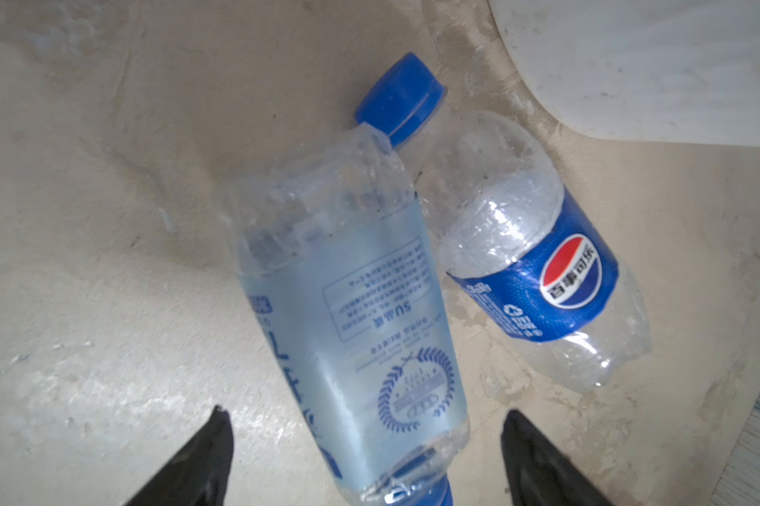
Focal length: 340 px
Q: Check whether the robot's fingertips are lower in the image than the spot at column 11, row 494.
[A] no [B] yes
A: A
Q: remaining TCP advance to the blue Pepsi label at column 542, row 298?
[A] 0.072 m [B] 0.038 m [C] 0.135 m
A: B
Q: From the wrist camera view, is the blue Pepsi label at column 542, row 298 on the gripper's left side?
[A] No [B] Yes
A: A
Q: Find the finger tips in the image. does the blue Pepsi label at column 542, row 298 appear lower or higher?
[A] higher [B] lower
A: A
